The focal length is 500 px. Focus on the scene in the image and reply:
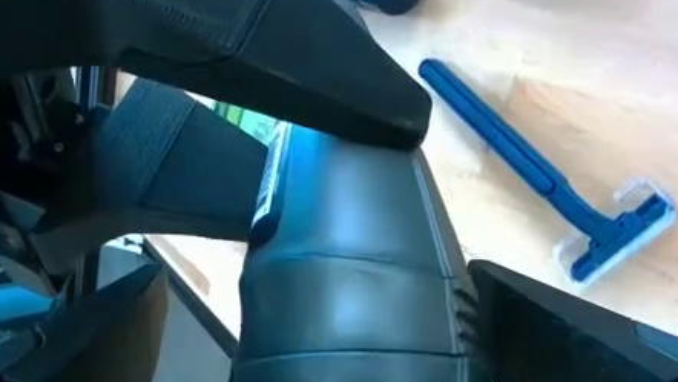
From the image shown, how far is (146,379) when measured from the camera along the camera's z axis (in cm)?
8.9

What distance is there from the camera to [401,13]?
242mm

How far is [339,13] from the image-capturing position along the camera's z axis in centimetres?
9.2

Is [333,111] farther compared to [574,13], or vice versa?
[574,13]

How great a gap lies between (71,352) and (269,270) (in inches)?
1.26

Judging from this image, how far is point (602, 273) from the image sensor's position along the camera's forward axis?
7.56 inches

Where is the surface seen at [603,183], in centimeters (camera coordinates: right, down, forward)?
(9.6, -0.3, 19.6)

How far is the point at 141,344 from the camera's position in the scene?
0.09m

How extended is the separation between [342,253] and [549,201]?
138 millimetres

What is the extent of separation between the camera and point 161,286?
96 millimetres

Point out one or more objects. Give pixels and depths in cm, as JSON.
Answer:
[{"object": "thin blue razor", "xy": [545, 161], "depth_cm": 19.9}]

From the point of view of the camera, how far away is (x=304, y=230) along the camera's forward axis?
0.08m

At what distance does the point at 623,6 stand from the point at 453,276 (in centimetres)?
15.6

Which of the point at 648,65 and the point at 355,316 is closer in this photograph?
the point at 355,316

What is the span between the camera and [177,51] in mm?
77

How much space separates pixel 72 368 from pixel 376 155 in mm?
60

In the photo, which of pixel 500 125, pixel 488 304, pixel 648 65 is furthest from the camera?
pixel 500 125

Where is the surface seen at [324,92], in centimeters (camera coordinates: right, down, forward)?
(-0.3, -1.7, 8.6)
